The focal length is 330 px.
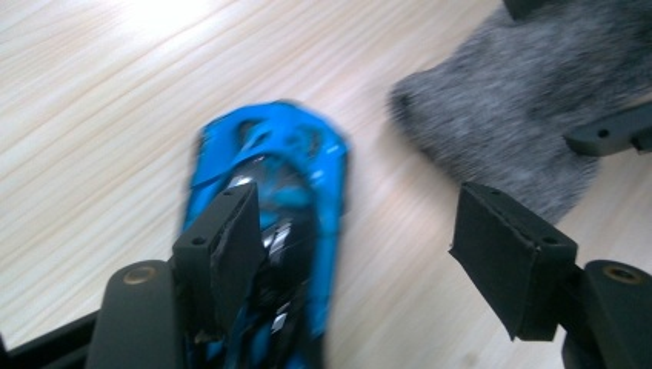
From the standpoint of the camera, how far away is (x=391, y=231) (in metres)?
0.16

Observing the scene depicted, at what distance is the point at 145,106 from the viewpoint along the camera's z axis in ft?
0.56

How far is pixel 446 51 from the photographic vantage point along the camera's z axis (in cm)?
19.7

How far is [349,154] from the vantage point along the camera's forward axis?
17.1cm

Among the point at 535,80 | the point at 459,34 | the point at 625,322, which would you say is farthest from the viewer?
the point at 459,34

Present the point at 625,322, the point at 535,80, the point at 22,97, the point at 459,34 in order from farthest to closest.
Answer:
the point at 459,34 > the point at 22,97 > the point at 535,80 > the point at 625,322

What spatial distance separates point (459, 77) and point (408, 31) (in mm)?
68

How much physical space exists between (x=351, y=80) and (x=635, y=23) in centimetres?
12.9

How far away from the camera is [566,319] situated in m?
0.06

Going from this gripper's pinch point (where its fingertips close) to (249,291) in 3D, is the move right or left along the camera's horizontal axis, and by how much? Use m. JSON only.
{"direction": "left", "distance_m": 0.036}

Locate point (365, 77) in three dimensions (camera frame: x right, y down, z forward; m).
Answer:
(0.023, -0.060, 0.186)

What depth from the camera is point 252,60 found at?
18.4cm

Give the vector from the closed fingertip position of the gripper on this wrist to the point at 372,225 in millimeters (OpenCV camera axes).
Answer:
(12, 13, 47)

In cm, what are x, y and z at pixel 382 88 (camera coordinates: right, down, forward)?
(3.2, -5.3, 18.5)

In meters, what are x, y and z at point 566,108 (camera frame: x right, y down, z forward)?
(0.110, -0.034, 0.150)

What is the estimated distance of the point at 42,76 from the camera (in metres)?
0.17

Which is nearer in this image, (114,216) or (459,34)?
(114,216)

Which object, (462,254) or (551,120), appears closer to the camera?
(462,254)

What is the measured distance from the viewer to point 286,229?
0.13 m

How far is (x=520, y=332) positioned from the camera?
0.07 m

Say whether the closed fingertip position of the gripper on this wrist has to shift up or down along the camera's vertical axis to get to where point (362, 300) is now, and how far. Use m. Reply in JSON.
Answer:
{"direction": "down", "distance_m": 0.045}

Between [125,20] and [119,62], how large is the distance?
0.03 meters

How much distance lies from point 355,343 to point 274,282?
52 mm

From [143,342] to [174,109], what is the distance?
0.473ft

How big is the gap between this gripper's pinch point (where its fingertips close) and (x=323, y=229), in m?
0.03

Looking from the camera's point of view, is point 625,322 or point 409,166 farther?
point 409,166

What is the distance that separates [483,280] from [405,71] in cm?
13.8
